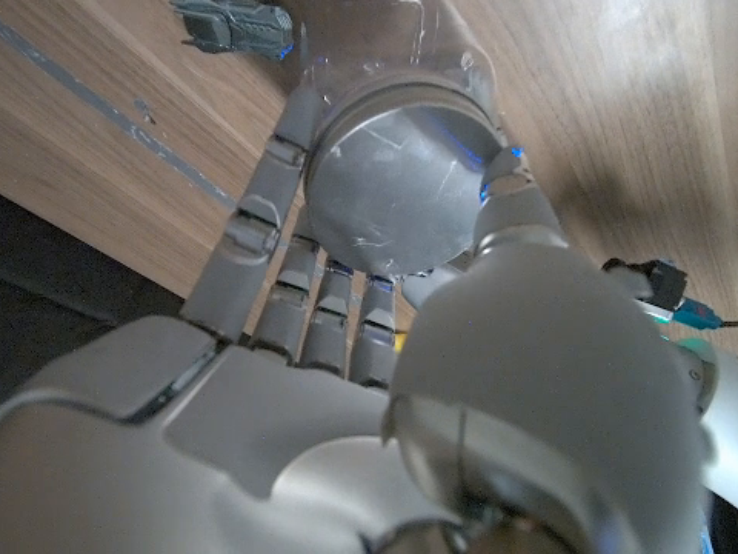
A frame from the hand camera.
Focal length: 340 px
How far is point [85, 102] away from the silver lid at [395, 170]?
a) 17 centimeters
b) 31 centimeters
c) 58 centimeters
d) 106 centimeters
b) 31 centimeters
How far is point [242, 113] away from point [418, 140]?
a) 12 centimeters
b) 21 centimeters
b) 21 centimeters
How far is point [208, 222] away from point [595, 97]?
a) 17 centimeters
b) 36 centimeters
b) 36 centimeters
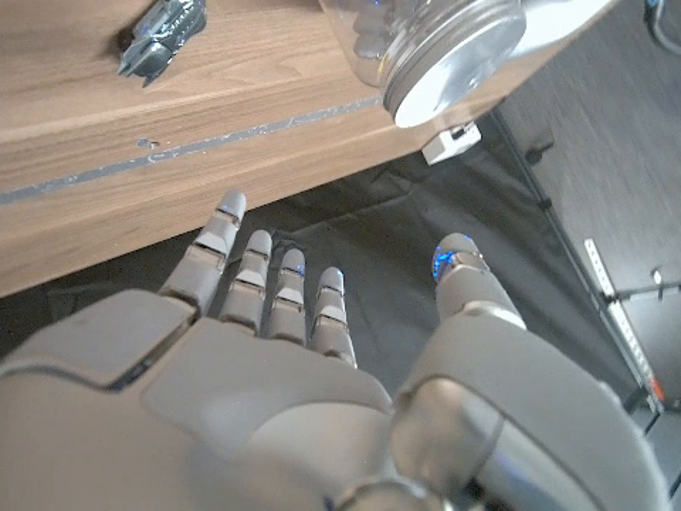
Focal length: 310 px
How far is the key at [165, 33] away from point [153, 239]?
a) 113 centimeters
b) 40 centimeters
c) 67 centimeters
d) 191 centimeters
b) 40 centimeters
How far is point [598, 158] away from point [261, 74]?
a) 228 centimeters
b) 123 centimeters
b) 123 centimeters
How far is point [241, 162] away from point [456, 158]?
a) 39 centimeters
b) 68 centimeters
b) 68 centimeters
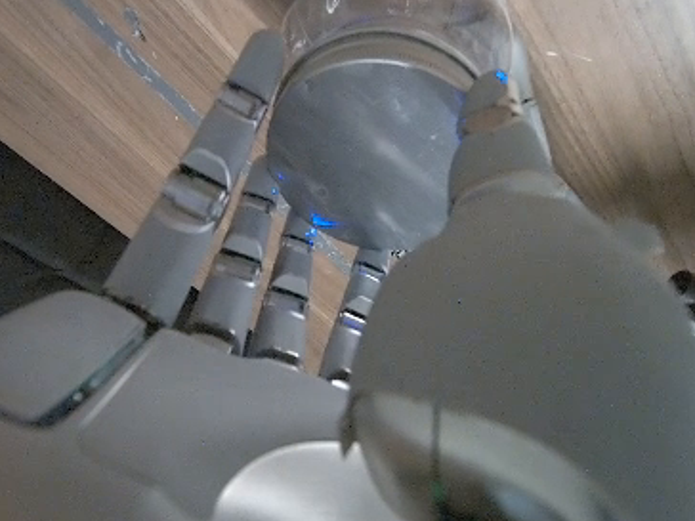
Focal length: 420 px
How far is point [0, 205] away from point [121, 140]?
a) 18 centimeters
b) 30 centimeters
a) 18 centimeters
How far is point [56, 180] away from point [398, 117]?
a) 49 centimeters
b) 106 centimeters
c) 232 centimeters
a) 49 centimeters
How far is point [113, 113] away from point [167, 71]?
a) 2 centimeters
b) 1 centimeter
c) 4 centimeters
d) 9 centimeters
d) 9 centimeters
